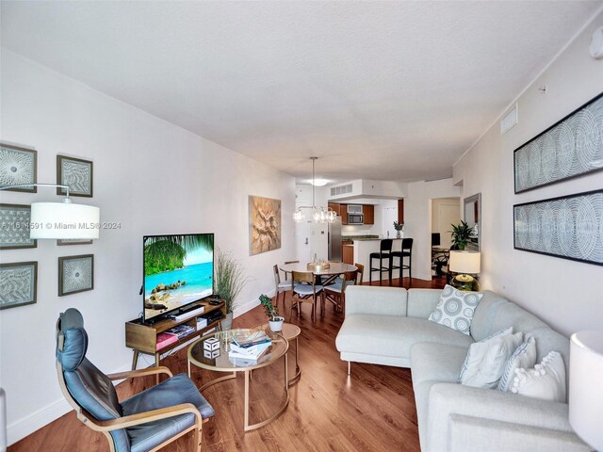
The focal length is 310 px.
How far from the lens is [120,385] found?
9.37 feet

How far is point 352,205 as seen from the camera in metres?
9.58

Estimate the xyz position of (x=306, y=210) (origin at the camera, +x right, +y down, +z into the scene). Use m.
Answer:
(0.15, -0.44, 8.73)

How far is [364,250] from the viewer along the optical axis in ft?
24.9

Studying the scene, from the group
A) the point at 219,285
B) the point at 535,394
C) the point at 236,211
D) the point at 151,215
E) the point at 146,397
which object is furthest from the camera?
the point at 236,211

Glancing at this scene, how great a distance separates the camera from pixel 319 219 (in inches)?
231

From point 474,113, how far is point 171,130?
10.9ft

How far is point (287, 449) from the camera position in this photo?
200 centimetres

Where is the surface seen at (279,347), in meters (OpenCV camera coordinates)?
(-0.19, 1.02, 2.59)

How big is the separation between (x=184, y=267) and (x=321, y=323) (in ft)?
7.35

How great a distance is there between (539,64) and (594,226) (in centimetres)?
129

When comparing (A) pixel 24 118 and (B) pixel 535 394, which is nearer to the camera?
(B) pixel 535 394

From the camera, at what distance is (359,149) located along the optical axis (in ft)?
15.3

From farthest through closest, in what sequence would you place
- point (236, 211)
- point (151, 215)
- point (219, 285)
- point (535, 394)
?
point (236, 211) > point (219, 285) > point (151, 215) > point (535, 394)

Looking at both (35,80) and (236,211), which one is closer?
(35,80)

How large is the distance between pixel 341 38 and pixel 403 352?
8.48 ft

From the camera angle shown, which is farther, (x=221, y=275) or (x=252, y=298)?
(x=252, y=298)

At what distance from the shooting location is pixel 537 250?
240 centimetres

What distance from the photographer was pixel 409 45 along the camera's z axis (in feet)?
6.50

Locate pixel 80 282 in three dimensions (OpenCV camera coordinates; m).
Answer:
(-1.83, 0.46, 2.55)

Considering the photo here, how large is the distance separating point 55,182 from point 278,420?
248 cm

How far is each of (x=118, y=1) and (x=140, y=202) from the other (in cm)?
195

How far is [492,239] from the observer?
3.59 meters
